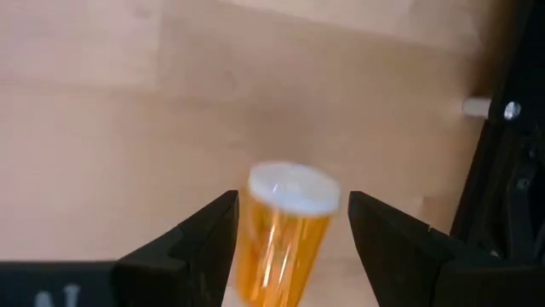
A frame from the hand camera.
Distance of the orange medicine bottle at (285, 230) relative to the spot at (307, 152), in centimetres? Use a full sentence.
The straight-line distance between the spot at (307, 152) and the orange medicine bottle at (285, 230) is 5.1 cm.
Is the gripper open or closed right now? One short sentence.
The gripper is open.
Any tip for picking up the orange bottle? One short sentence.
Grip it gently around the sides so it doesn't tip or get crushed.
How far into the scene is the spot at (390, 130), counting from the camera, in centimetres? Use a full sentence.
The spot at (390, 130) has a depth from the camera of 16.7 cm.
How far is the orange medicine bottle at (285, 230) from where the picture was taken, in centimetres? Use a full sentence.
The camera is separated from the orange medicine bottle at (285, 230) by 12.4 cm.
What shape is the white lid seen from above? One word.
Round
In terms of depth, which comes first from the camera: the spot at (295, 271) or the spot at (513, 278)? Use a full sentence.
When the spot at (295, 271) and the spot at (513, 278) are compared by distance to the camera, the closer is the spot at (513, 278).
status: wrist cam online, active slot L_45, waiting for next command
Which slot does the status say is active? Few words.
Slot L_45
